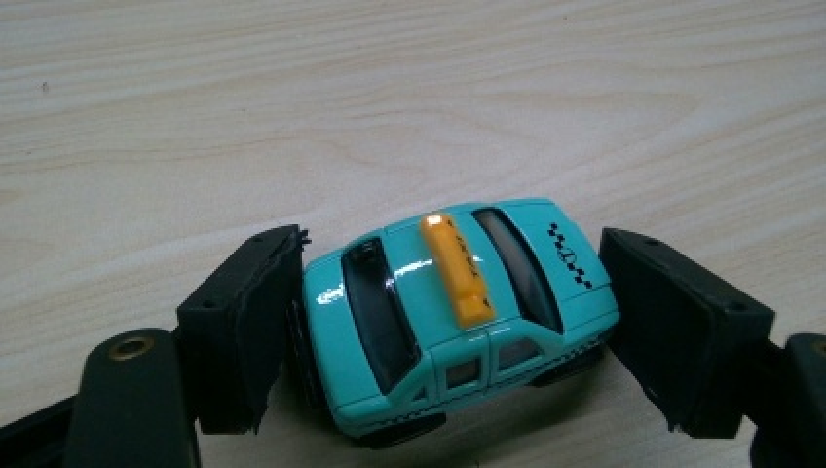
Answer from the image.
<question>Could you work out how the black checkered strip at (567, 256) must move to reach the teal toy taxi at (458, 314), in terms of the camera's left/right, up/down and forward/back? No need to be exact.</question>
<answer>left: 2 centimetres; down: 1 centimetre; back: 2 centimetres</answer>
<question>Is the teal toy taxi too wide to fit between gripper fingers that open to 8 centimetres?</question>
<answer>no</answer>
